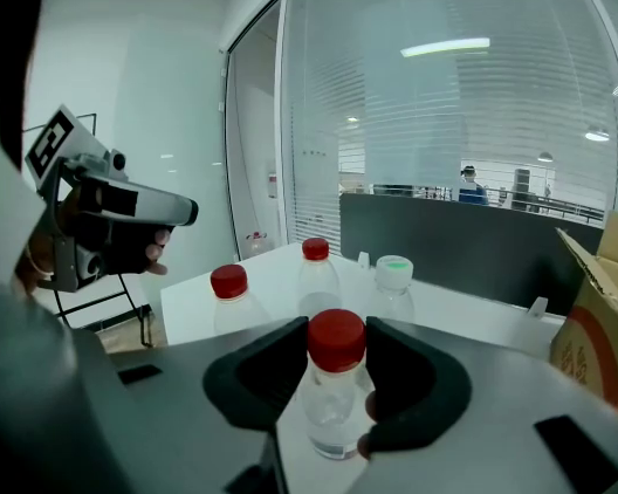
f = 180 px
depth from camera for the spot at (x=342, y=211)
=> The range from the camera to the spot at (x=342, y=211) is 23.5 inches.
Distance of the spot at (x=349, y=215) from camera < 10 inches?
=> no
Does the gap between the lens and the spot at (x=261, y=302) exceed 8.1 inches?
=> yes
